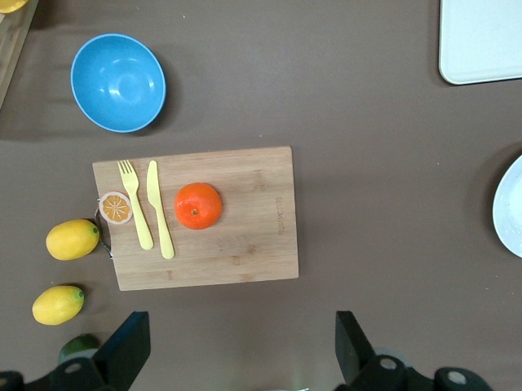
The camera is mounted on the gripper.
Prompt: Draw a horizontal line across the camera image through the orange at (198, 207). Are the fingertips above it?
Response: no

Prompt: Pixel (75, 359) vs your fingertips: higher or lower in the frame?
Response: lower

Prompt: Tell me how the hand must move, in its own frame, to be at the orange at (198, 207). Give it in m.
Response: 0.089 to the left / 0.022 up / 0.320 forward

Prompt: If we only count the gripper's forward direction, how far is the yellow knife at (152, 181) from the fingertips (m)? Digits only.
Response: 0.369

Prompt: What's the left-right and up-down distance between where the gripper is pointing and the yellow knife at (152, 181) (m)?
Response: 0.175 to the left / 0.060 up

